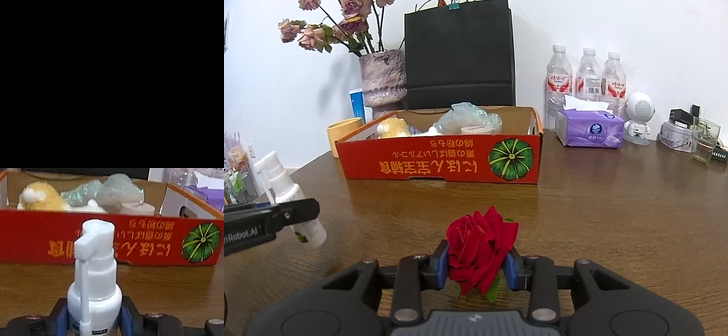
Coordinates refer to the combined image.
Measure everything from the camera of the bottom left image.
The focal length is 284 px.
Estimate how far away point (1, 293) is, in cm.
27.5
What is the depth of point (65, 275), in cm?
32.3
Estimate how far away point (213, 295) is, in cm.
30.8
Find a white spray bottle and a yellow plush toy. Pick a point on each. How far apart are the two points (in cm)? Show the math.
White spray bottle: at (95, 301), depth ≈ 12.3 cm
Yellow plush toy: at (40, 198), depth ≈ 36.3 cm
Difference in the image plane ≈ 10.4 cm
Depth difference = 36.3 - 12.3 = 24.0 cm
Total distance = sqrt(difference in the image plane^2 + depth difference^2) = sqrt(10.4^2 + 24.0^2) = 26.2 cm
